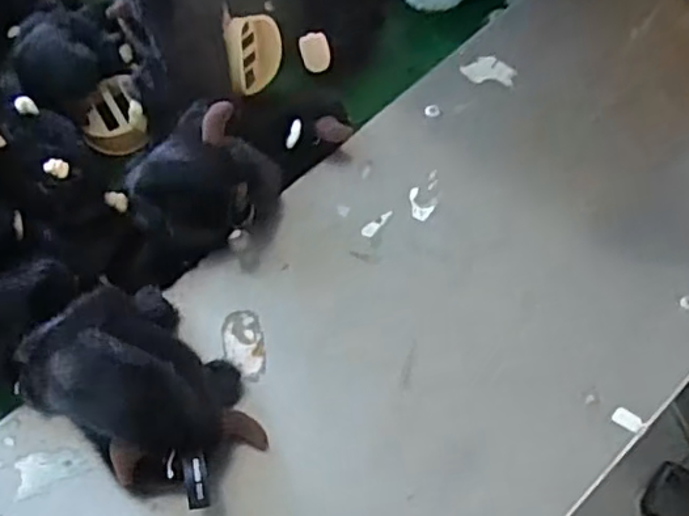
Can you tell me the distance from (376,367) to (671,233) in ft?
0.627

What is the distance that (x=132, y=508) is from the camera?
35.5 cm

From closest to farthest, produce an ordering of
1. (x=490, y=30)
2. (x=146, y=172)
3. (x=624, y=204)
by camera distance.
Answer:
1. (x=146, y=172)
2. (x=624, y=204)
3. (x=490, y=30)

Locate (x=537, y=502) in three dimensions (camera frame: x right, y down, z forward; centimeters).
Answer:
(9.4, 12.0, 36.8)

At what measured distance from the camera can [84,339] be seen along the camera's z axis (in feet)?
1.166

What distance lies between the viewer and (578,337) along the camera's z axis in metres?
0.416

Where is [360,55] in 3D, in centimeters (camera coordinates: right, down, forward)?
(1.1, -14.5, 55.1)

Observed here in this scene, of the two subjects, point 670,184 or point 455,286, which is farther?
point 670,184

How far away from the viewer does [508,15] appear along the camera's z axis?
1.774ft

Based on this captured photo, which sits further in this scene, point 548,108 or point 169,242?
point 548,108

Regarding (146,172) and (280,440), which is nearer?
(280,440)

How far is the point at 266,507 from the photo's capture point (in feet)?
1.184

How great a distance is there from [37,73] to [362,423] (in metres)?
0.302

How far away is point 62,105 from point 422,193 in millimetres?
242

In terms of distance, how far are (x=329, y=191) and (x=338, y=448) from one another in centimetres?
16.4

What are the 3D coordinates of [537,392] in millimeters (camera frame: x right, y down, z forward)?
(100, 71, 396)

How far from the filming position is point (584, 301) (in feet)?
1.409

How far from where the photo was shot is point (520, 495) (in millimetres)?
369

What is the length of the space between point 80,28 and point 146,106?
0.311 ft

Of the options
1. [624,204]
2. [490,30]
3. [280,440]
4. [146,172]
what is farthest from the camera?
[490,30]

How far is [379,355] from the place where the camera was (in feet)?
1.334

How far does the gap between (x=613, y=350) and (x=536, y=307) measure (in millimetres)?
45

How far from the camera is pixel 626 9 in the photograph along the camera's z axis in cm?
54.5
